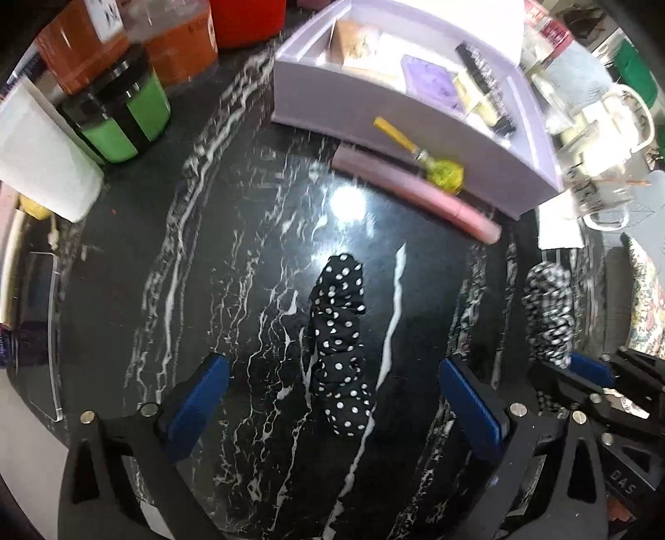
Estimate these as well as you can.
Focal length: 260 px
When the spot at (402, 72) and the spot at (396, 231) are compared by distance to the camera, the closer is the spot at (396, 231).
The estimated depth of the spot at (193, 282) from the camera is 136 mm.
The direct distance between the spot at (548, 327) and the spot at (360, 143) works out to 170 mm.
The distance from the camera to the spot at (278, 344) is 139 mm.
